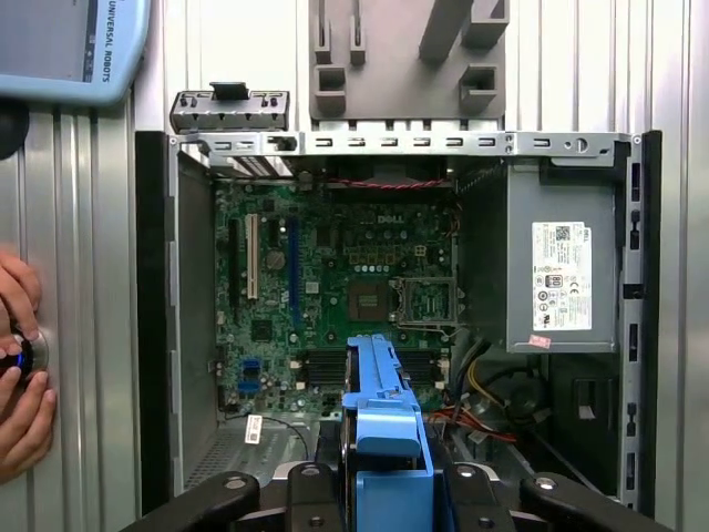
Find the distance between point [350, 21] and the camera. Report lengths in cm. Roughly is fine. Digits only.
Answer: 45
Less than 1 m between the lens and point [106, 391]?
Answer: Yes
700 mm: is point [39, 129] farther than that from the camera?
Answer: No
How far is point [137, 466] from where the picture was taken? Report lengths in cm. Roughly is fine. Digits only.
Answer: 48
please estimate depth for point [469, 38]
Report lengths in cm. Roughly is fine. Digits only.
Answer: 45
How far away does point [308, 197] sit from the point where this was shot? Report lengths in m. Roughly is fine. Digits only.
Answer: 0.45
